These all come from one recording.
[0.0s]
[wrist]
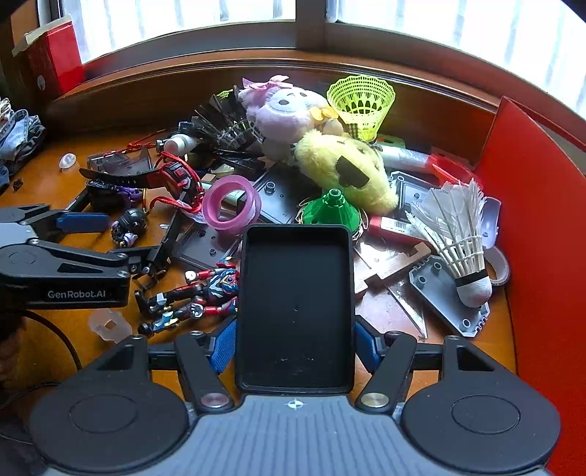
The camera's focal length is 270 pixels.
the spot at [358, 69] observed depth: 25.7 cm
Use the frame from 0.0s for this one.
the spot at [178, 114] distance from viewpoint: 34.1 cm
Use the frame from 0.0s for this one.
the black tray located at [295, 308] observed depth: 13.4 cm
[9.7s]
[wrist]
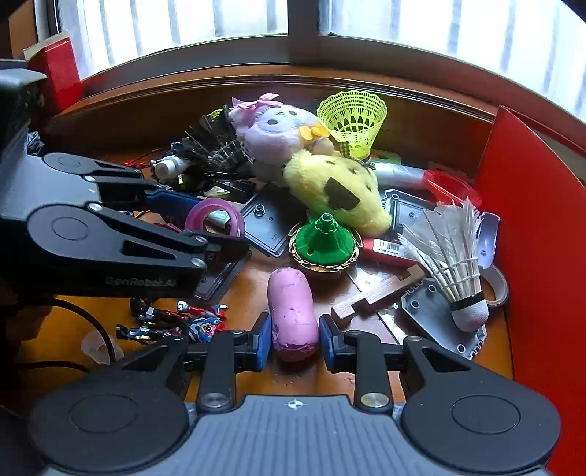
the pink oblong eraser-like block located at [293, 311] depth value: 14.9 cm
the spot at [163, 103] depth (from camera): 31.6 cm
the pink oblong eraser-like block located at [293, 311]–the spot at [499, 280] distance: 17.1 cm
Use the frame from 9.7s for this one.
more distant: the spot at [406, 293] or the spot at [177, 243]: the spot at [406, 293]
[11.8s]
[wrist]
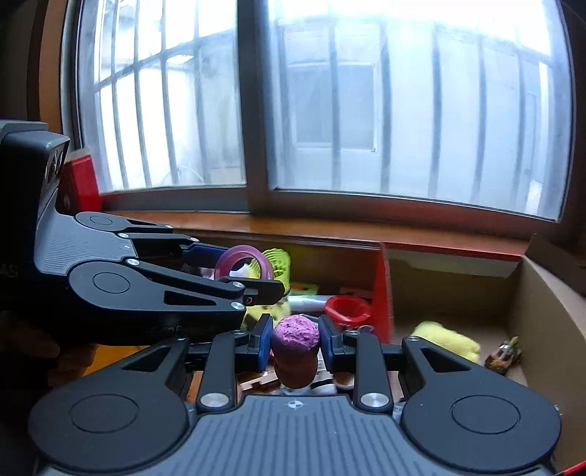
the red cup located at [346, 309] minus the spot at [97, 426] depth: 36.7 cm
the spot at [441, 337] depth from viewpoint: 28.9 cm
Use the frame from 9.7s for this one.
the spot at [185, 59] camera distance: 38.0 cm
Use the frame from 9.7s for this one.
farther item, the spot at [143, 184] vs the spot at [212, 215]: the spot at [212, 215]
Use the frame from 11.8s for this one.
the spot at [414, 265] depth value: 36.4 cm
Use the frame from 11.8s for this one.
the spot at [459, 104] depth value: 46.4 cm
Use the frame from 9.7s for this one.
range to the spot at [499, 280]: 17.8 cm
